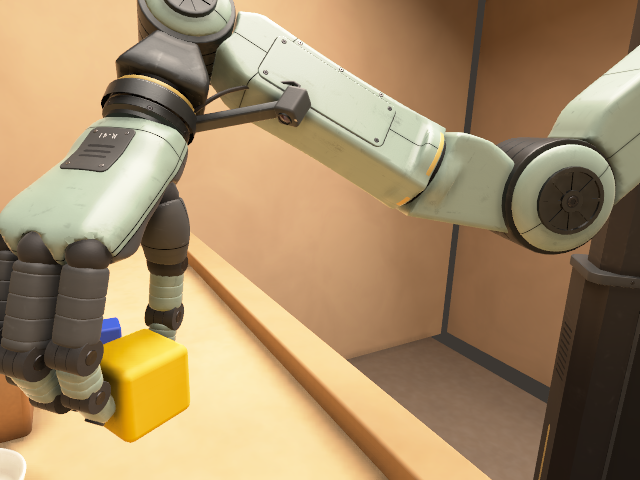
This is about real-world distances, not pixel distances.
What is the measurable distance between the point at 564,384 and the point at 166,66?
0.743 metres

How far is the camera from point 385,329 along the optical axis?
8.924 feet

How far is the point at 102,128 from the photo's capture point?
0.282 meters

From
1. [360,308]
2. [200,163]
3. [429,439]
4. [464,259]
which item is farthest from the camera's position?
[464,259]

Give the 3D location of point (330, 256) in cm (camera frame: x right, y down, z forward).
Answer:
(5.8, 9.1, 237.8)

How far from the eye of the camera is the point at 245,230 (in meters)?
2.089

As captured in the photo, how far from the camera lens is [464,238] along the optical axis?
2821 mm

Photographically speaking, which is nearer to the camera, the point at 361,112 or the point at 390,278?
the point at 361,112

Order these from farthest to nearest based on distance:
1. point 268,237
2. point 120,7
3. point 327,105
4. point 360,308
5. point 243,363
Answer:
1. point 360,308
2. point 268,237
3. point 120,7
4. point 243,363
5. point 327,105

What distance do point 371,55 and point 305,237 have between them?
0.995m

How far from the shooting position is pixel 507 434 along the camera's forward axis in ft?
6.567

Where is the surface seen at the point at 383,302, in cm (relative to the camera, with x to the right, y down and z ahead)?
(39.0, 38.4, 265.9)

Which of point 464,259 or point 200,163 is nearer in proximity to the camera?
point 200,163

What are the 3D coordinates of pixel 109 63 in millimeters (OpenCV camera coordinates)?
(-802, -673, 1651)

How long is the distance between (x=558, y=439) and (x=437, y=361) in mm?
1970

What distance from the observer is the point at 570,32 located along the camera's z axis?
213.1cm

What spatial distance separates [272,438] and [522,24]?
2.560 meters

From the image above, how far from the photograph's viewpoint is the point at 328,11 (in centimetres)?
205.0

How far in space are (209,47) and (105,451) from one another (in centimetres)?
47.8

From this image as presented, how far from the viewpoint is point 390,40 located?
2.260 meters

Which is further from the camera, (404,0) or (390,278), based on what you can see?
(390,278)

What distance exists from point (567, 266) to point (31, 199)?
2480 millimetres

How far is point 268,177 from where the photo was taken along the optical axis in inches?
82.17
